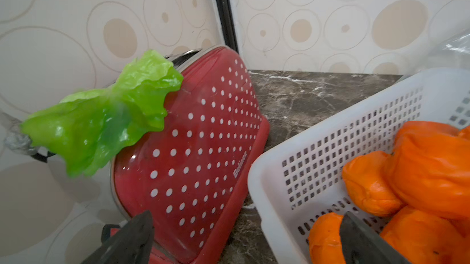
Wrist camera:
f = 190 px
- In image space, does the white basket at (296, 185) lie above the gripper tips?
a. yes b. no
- a
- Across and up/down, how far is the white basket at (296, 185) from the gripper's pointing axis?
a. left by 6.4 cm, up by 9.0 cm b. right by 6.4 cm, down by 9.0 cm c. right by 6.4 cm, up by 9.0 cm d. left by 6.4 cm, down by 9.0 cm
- b
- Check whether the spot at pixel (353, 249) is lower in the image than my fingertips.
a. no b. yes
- b
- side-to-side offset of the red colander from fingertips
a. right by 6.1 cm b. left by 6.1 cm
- b
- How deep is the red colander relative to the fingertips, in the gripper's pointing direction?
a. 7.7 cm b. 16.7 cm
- a
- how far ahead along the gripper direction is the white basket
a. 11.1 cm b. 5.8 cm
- a
